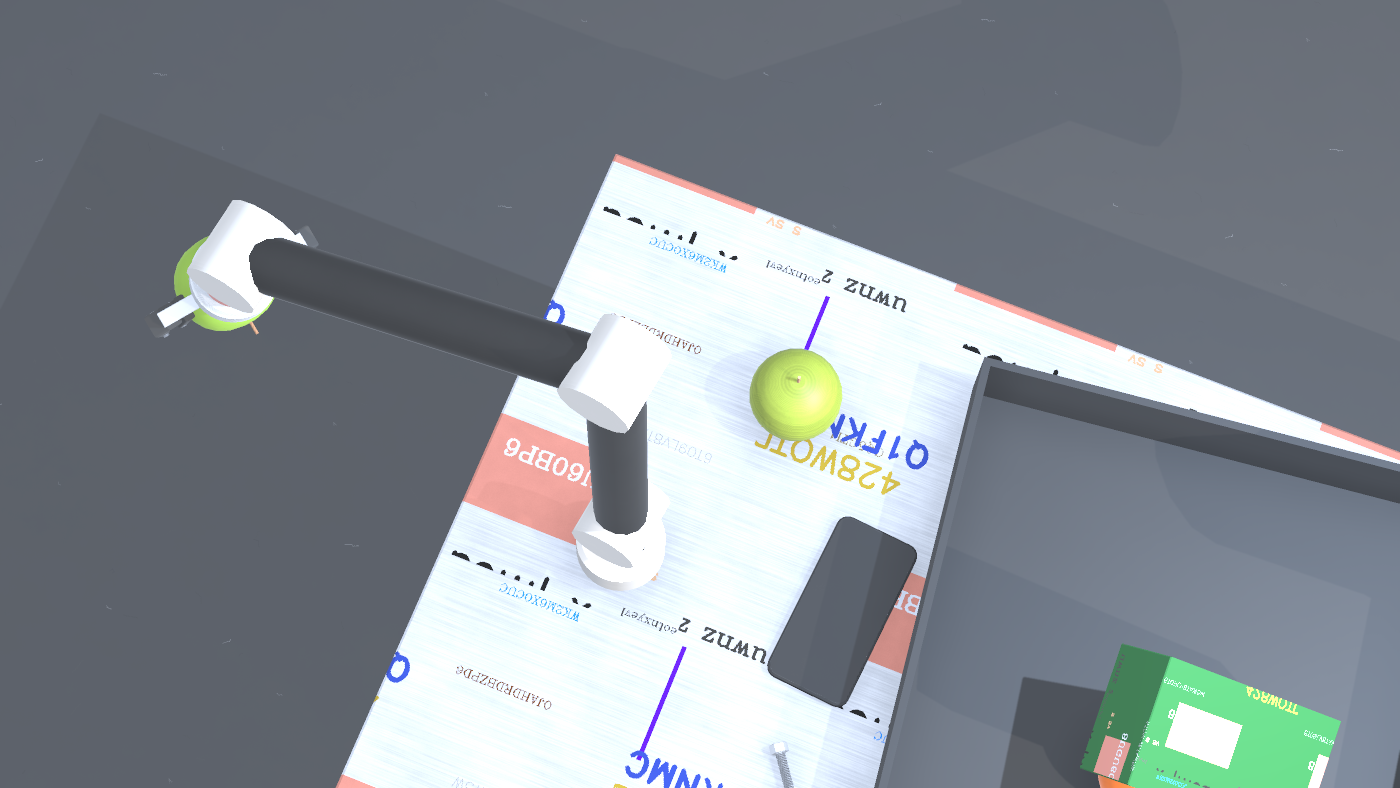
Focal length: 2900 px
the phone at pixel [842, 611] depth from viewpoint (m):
2.24
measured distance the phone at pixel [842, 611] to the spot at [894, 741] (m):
0.14
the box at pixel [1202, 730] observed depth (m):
2.09
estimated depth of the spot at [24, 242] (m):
3.03
